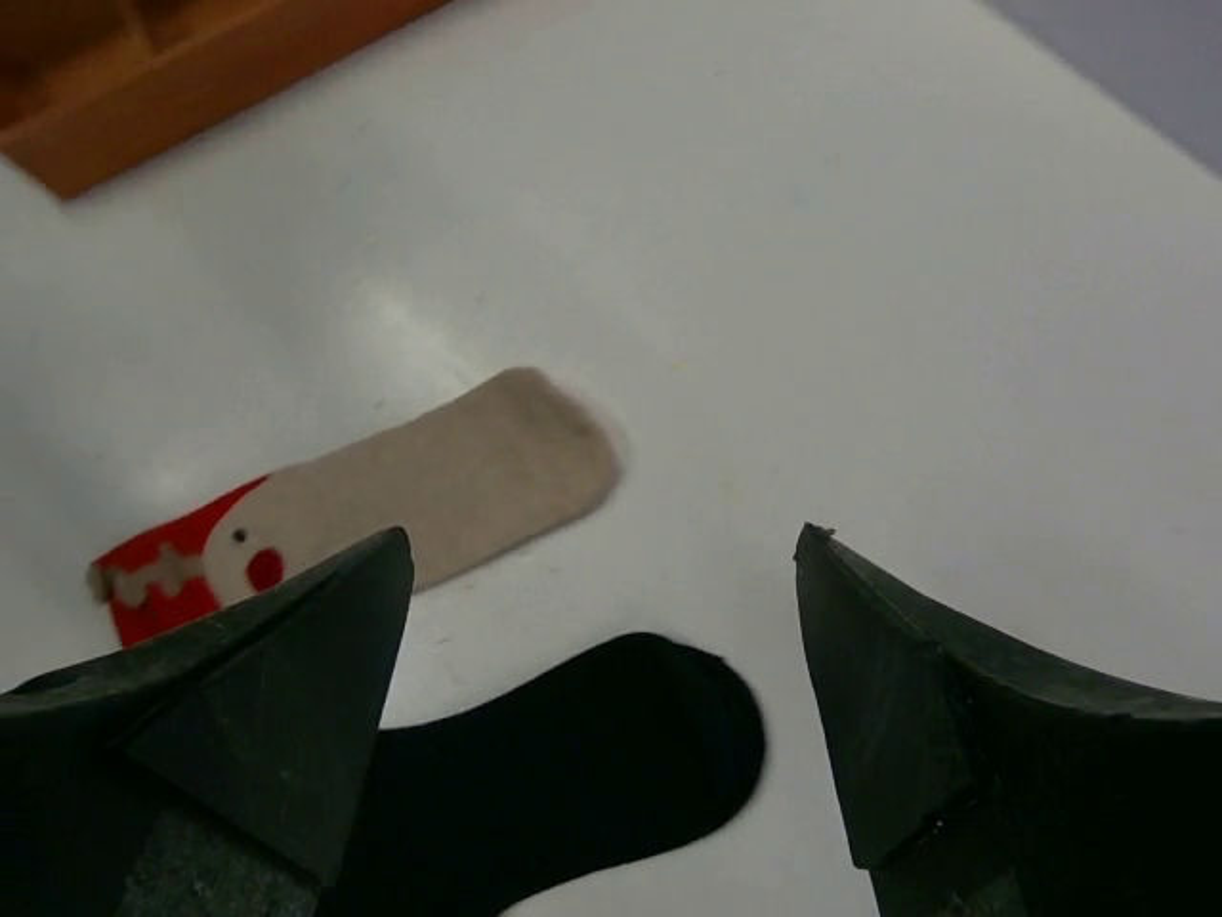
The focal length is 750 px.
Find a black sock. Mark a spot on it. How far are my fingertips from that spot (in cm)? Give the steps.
Where the fingertips would meet: at (599, 548), depth ≈ 14.9 cm
Black sock: at (621, 755), depth ≈ 34.4 cm
Forward = object depth - fingertip depth = 34.4 - 14.9 = 19.5 cm
Right of the fingertips ≈ 0.3 cm
Down from the fingertips ≈ 12.0 cm
Distance = sqrt(forward^2 + right^2 + down^2) = sqrt(19.5^2 + 0.3^2 + 12.0^2) = 22.9 cm
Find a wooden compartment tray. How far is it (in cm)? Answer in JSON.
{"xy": [146, 86], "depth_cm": 38.0}
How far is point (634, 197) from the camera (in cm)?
42.0
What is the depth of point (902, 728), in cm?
8.9
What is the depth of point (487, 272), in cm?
40.8
